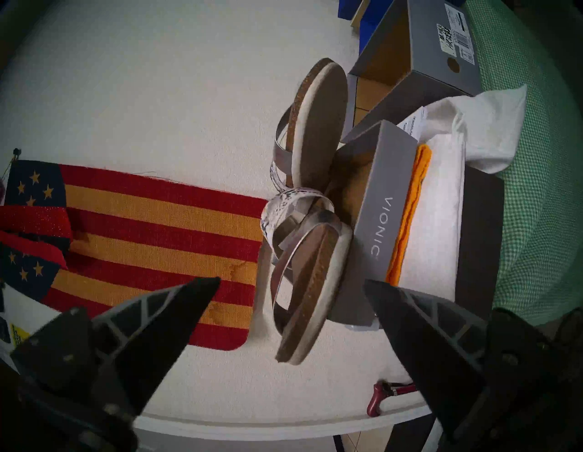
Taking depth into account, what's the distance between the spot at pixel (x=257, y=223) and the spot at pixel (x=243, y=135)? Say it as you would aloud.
Twenty-one centimetres
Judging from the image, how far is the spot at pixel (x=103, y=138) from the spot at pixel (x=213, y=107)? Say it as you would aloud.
Twenty-seven centimetres
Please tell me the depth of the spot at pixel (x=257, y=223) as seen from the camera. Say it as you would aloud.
Forty-nine centimetres
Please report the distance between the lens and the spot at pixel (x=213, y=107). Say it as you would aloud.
Fifty centimetres
